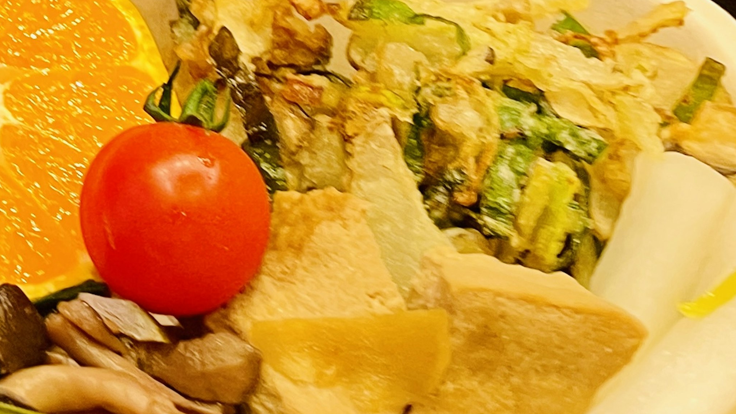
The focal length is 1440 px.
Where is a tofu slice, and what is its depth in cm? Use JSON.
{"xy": [315, 289], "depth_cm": 20.4}
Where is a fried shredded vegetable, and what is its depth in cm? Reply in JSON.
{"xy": [463, 101], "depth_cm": 23.2}
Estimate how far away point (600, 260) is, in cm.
22.5
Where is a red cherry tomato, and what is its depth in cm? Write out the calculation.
Position in the image: (175, 218)
Edges: (111, 140), (236, 291)
Size in the image = √((236 − 111)² + (291 − 140)²) = 196 px
Physical size ≈ 2.7 cm
Depth = focal length × physical size / size in the image = 1440 × 2.7 / 196 = 19.8 cm
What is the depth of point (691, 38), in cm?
25.5
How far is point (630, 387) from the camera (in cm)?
19.8
